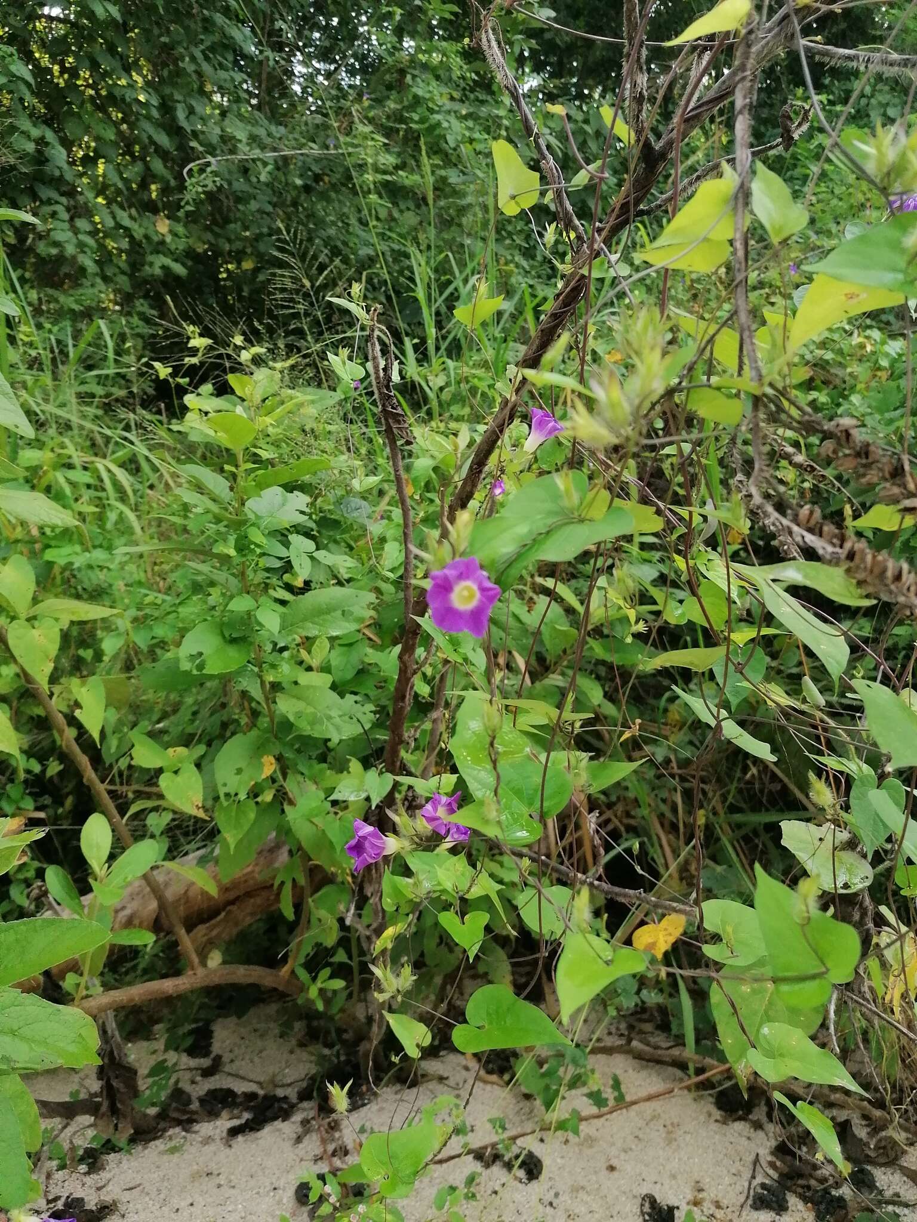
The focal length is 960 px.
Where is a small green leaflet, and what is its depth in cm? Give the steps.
Location: (796, 1058)
Endpoints: (757, 1042), (864, 1091)
Span in pixels = √((864 − 757)² + (1091 − 1042)²) = 118 px
Real span ≈ 7.0 cm
Depth = focal length × real span ÷ span in pixels = 960 × 7.0 ÷ 118 = 56.9 cm
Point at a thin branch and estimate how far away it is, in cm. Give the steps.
Location: (414, 629)
Endpoints: (377, 307), (399, 772)
Span in pixels = √((399 − 377)² + (772 − 307)²) = 466 px
Real span ≈ 36.4 cm
Depth = focal length × real span ÷ span in pixels = 960 × 36.4 ÷ 466 = 75.0 cm
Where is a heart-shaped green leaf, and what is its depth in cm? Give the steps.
Location: (504, 1023)
Endpoints: (456, 1027), (565, 1035)
Span in pixels = √((565 − 456)² + (1035 − 1027)²) = 109 px
Real span ≈ 7.1 cm
Depth = focal length × real span ÷ span in pixels = 960 × 7.1 ÷ 109 = 62.5 cm
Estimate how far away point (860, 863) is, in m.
0.678
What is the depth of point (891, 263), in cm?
44.0
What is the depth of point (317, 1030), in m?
1.135
